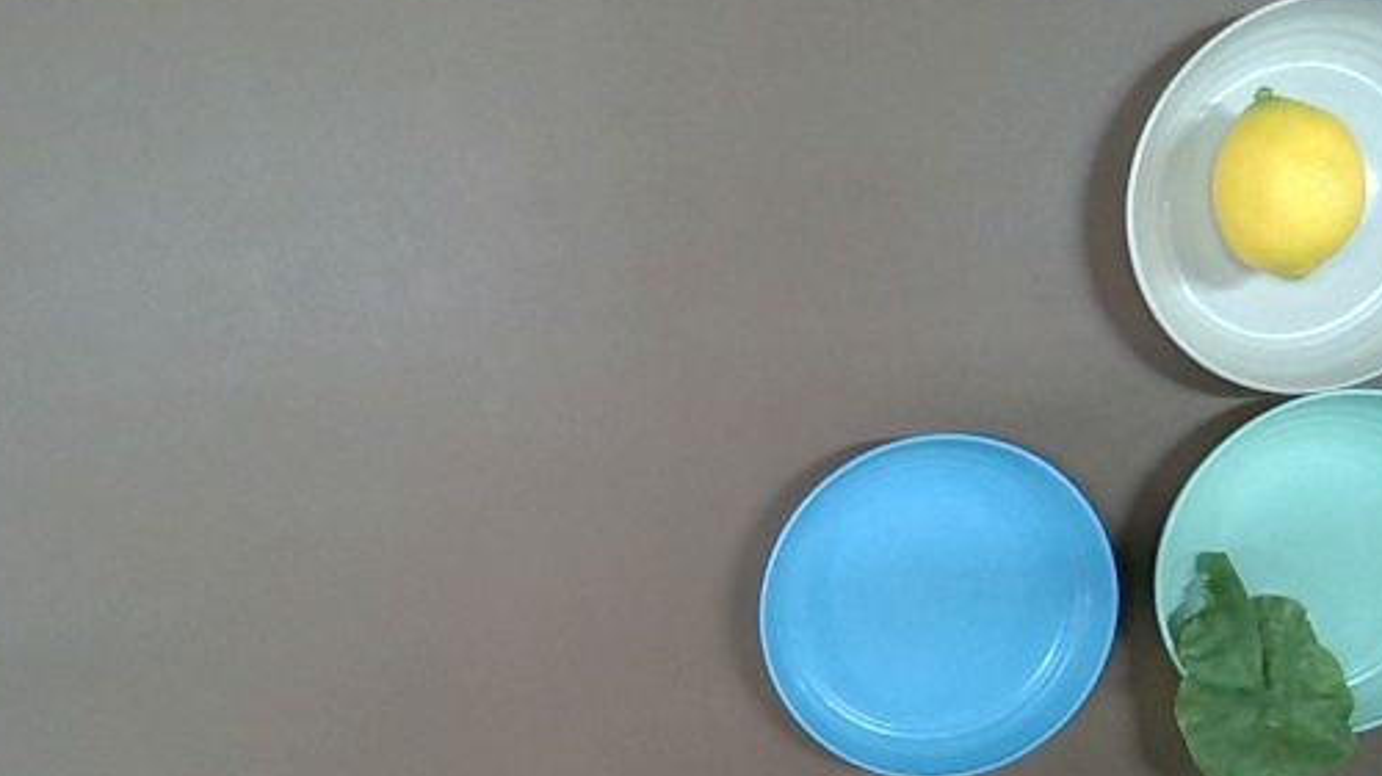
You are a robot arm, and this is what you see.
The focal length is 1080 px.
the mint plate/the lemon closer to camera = the lemon
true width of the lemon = 7 centimetres
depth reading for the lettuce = 59 centimetres
